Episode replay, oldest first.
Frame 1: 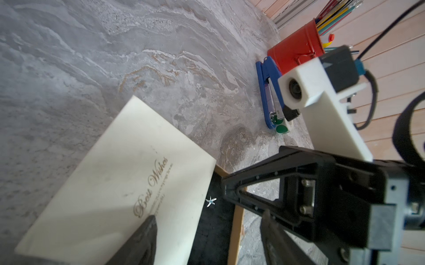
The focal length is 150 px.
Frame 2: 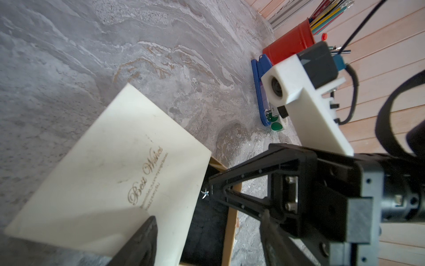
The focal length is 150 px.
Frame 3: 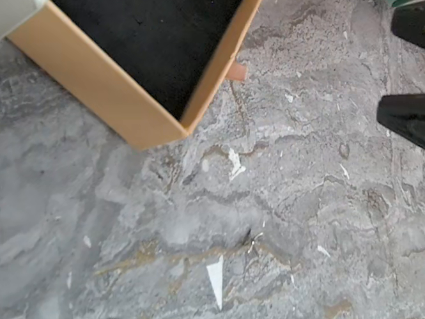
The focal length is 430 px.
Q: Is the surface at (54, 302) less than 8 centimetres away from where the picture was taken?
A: No.
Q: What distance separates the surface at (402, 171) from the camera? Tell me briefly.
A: The camera is 34.3 centimetres from the surface at (402, 171).
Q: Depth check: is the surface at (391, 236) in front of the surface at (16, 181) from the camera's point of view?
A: No.
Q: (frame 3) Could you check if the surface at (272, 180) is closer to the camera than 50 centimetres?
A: Yes.
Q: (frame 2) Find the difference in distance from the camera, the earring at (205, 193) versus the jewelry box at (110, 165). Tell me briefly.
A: My estimate is 5.9 centimetres.
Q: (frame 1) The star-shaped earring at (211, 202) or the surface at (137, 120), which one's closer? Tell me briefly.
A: Looks like the surface at (137, 120).
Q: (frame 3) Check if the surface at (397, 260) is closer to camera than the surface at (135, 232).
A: No.
